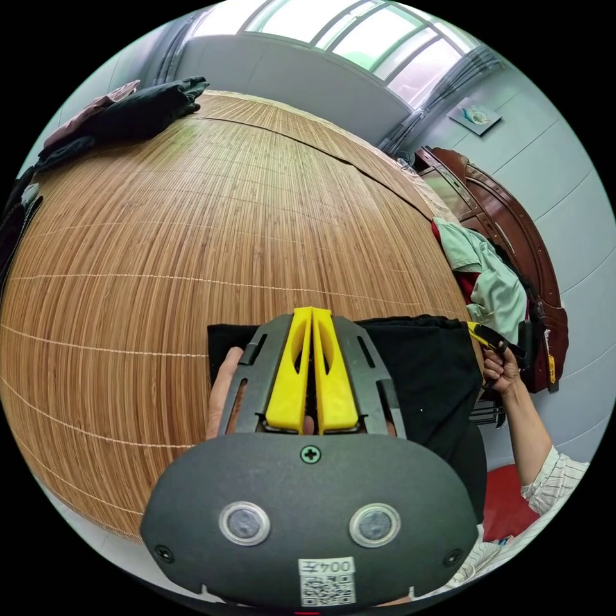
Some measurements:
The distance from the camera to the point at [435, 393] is 0.195 metres.
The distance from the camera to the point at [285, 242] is 0.191 metres.
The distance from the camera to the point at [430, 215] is 0.679 metres.
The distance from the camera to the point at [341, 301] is 0.198 metres.
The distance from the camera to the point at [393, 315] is 0.235 metres.
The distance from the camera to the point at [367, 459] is 0.043 metres.
